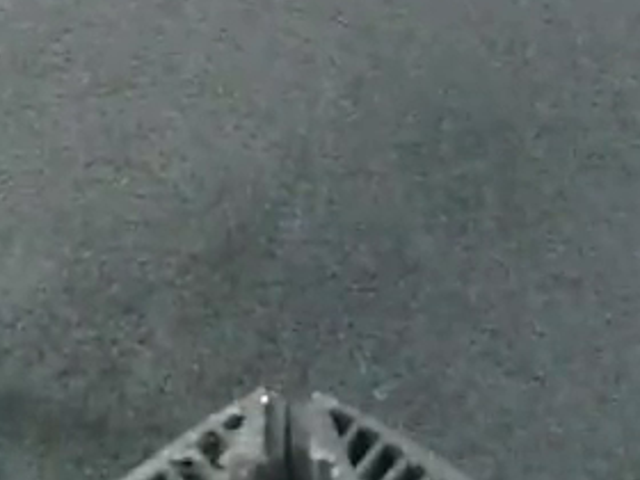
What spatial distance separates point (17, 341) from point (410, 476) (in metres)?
0.140

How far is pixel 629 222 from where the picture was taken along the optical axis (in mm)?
243

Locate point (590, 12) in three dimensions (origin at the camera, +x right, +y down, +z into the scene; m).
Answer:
(0.074, -0.062, 0.286)

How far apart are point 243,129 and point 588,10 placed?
0.101 metres

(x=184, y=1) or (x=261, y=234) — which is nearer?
(x=261, y=234)

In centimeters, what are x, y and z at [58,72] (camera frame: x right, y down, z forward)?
(-7.0, -4.5, 28.4)

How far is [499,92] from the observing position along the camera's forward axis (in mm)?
270

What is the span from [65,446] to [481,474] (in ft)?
0.283

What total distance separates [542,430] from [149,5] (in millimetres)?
165

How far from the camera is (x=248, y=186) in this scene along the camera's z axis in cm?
25.7

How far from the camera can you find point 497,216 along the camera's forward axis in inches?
9.72

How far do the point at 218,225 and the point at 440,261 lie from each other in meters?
0.054

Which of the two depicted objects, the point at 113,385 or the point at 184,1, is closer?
the point at 113,385

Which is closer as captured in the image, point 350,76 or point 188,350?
point 188,350

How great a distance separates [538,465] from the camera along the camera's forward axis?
0.209m

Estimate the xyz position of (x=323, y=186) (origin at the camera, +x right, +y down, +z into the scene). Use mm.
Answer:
(1, -13, 255)

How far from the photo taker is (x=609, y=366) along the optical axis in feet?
0.726

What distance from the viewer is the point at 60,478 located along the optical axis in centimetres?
21.3

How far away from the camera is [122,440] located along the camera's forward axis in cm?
21.7

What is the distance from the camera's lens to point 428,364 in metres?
0.224
